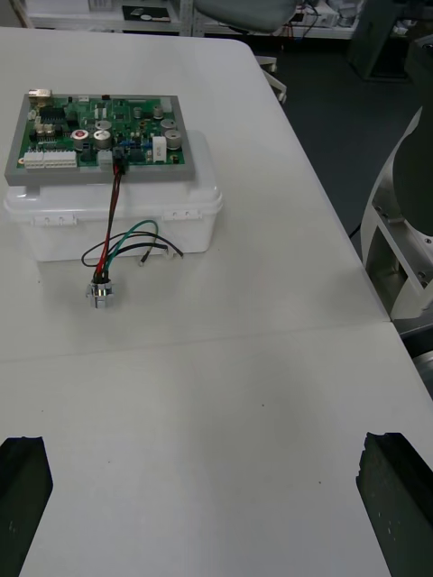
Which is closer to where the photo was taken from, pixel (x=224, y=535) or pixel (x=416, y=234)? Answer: pixel (x=224, y=535)
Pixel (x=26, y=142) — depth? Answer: 386 mm
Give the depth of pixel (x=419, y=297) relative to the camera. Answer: 392 mm
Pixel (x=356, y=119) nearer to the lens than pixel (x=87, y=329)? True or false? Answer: false
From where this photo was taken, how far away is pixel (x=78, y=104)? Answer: 444 mm
